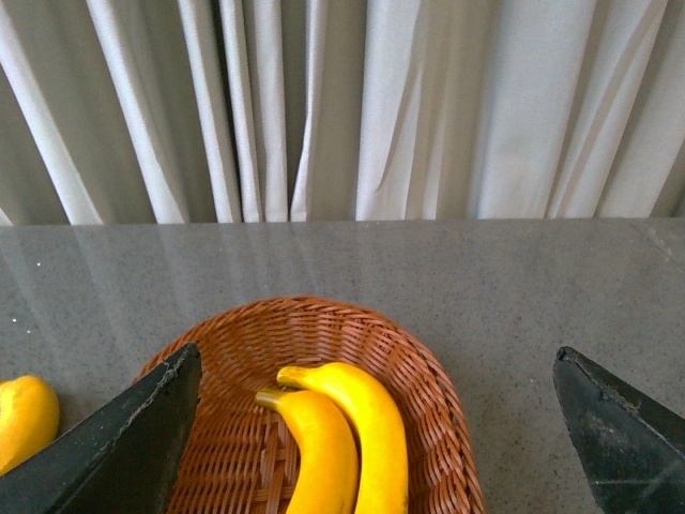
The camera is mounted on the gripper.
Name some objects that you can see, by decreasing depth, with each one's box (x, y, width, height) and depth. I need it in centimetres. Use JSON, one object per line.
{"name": "white curtain", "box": [0, 0, 685, 225], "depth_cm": 59.9}
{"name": "yellow banana", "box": [0, 376, 59, 99], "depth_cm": 32.6}
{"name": "brown wicker basket", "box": [140, 297, 345, 217], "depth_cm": 31.5}
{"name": "yellow banana", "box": [277, 362, 131, 152], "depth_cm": 29.6}
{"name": "yellow banana", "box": [256, 389, 103, 125], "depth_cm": 25.9}

